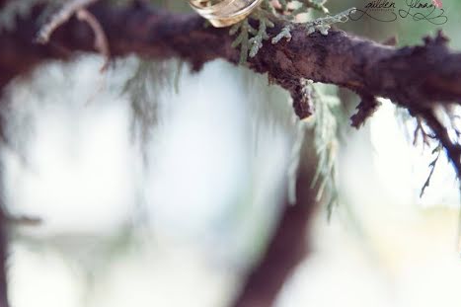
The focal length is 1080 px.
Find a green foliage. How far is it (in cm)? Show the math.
Pixel: (322, 143)
Edges: (325, 85), (328, 216)
Span in the image = √((328 - 325)² + (216 - 85)²) = 131 px
Actual span ≈ 3.5 cm
Distance from the camera = focal length · actual span / span in the image = 1080 · 3.5 / 131 = 28.9 cm
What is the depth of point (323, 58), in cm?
24.4
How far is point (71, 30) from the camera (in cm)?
35.1
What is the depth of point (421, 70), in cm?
22.5
